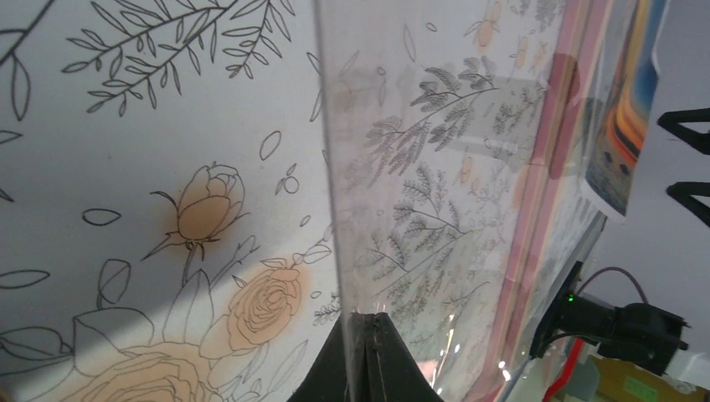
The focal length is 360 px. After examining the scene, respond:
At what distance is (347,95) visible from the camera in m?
0.106

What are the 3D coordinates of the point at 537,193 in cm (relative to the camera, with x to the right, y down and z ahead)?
(14.0, -0.5, 28.0)

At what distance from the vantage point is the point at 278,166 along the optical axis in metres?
0.096

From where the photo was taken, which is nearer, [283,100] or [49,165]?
[49,165]

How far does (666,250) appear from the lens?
731 millimetres

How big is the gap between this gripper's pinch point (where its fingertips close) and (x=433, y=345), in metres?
0.151

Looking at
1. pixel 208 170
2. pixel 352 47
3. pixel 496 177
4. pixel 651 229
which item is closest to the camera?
pixel 208 170

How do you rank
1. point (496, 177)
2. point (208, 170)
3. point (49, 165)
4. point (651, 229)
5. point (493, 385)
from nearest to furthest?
1. point (49, 165)
2. point (208, 170)
3. point (496, 177)
4. point (493, 385)
5. point (651, 229)

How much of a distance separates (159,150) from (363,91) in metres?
0.061

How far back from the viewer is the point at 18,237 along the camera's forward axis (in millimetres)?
60

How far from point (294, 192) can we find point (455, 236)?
0.123 metres

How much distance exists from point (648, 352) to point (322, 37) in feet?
2.024

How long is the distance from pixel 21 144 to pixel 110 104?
0.57 inches

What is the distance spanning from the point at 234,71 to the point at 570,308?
0.629m

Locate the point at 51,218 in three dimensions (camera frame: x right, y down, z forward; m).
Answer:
(-0.053, 0.003, 0.063)

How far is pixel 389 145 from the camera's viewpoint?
0.129 m

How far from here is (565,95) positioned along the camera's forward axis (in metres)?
0.249

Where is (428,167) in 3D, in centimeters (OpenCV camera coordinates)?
(3.0, -1.4, 15.3)

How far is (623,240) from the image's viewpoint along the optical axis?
2.558 feet

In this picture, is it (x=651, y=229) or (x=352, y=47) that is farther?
(x=651, y=229)

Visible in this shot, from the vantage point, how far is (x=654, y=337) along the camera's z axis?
48.3cm

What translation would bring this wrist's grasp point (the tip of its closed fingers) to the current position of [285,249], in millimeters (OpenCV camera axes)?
(-23, -20, 12)

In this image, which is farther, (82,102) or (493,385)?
(493,385)

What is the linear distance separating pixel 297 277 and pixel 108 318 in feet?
0.170

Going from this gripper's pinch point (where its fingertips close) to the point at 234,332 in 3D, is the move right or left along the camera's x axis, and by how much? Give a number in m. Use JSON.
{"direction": "left", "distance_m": 0.037}

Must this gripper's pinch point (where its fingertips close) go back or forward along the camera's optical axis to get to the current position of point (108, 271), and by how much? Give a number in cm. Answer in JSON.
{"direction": "back", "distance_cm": 2.3}

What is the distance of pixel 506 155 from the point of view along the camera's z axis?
218 millimetres
